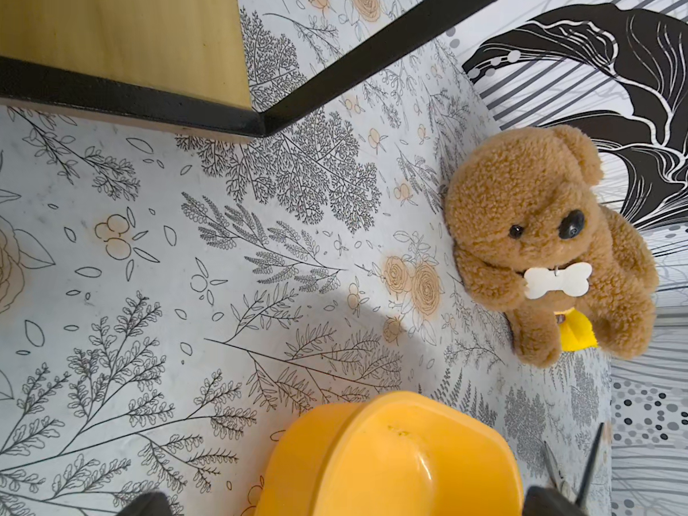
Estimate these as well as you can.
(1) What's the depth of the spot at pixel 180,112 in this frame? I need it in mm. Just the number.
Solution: 177
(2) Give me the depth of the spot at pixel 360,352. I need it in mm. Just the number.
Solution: 259
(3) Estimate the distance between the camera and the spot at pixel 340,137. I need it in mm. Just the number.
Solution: 272
